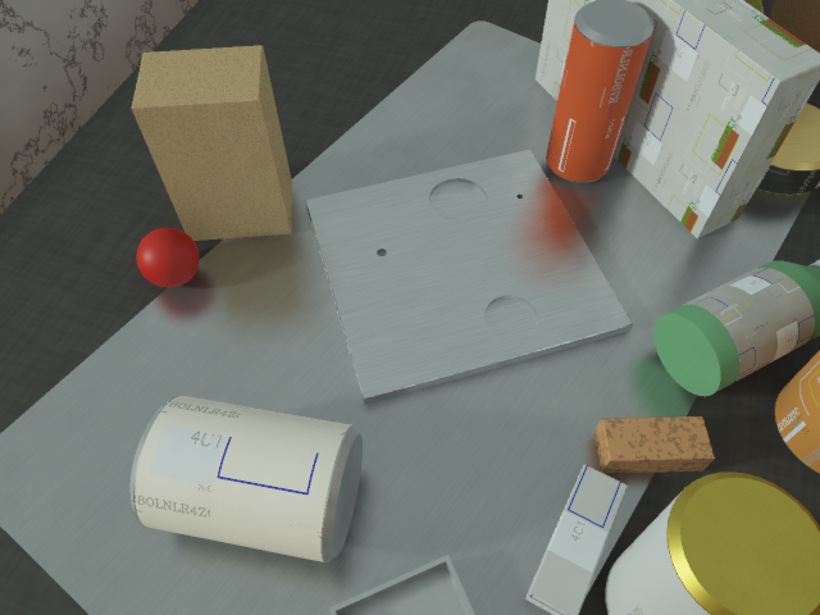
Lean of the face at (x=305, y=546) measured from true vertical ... 18°
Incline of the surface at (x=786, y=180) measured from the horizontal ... 90°
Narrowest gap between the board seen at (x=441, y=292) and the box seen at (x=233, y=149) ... 1.2 centimeters
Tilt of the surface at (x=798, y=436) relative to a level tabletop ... 90°
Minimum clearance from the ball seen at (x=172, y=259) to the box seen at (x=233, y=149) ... 1.1 centimeters
